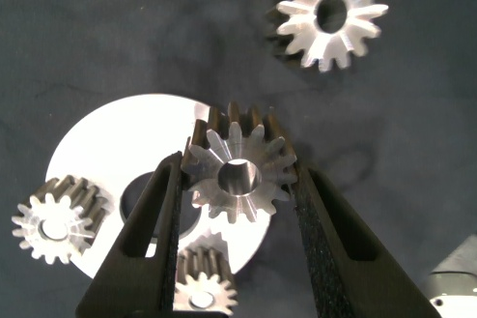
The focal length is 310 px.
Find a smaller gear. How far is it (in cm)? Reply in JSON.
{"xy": [63, 212], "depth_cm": 16.2}
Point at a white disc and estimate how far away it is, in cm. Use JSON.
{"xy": [115, 146], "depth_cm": 18.0}
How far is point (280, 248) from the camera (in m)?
0.220
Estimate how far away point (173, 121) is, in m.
0.176
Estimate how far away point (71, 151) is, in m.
0.179
